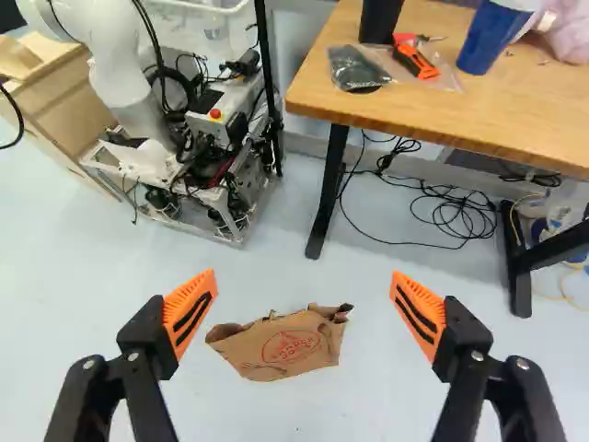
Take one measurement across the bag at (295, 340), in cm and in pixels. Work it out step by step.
Physical size ≈ 32.6 cm
Edge pixels: (222, 357), (344, 329)
Size in the image = √((344 - 222)² + (357 - 329)²) = 125 px
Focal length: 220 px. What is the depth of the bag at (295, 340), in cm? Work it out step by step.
Distance from the camera = focal length × physical size / size in the image = 220 × 32.6 / 125 = 57.4 cm
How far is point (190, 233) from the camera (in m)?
0.975
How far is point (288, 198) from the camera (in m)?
1.084
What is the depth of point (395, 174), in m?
1.179
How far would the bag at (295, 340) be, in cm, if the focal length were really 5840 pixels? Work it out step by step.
Distance from the camera = focal length × physical size / size in the image = 5840 × 32.6 / 125 = 1523.1 cm
